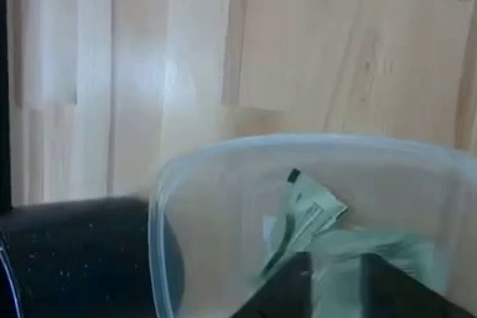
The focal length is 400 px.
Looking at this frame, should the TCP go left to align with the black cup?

Yep.

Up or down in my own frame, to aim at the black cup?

Down.

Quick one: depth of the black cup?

16.9cm.

